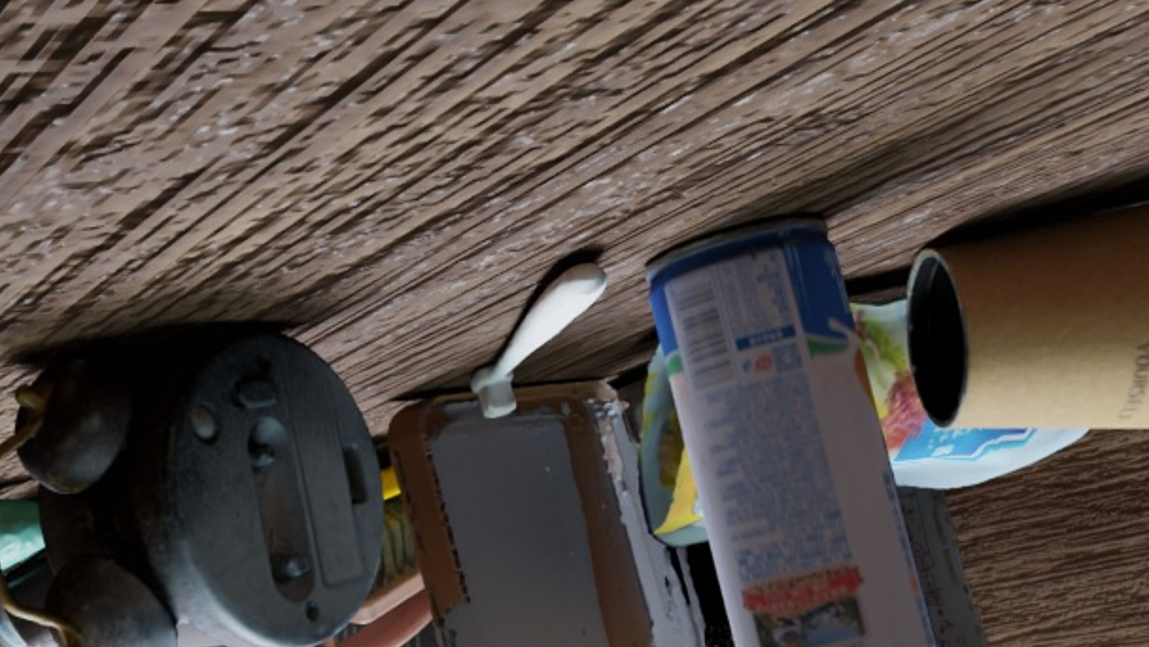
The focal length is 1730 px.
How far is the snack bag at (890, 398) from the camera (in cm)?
64.6
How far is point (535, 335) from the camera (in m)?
0.528
